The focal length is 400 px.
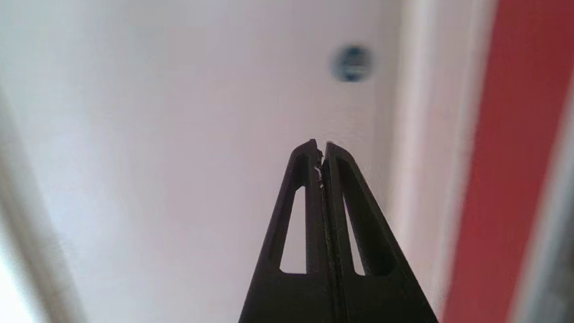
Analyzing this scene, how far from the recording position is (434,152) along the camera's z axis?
622 mm

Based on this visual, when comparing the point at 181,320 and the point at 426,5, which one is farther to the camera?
the point at 181,320

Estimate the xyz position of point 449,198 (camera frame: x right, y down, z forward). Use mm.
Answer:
(268, 62, 655)

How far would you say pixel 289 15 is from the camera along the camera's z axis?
52.4cm

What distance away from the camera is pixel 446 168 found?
0.632 metres

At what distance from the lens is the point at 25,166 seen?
503 mm

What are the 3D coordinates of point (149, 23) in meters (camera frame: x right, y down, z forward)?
(-0.168, -0.168, 0.484)

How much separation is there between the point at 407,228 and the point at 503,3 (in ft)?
1.198

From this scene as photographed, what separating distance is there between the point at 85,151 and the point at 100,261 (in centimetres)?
17.2

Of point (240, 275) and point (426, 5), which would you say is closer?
point (426, 5)

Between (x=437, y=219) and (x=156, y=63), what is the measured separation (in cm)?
50.0

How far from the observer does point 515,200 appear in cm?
54.8

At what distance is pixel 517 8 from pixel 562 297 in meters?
0.388

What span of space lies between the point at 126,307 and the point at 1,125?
32.3cm

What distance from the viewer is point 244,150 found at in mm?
575

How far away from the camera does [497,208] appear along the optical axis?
0.585 meters

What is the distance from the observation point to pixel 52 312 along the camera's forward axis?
0.566m

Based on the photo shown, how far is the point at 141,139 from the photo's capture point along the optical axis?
53.1 cm

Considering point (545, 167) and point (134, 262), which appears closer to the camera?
point (545, 167)

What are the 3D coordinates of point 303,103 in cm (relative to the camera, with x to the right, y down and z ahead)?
(2.3, -8.4, 57.4)

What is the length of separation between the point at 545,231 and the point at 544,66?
0.678ft
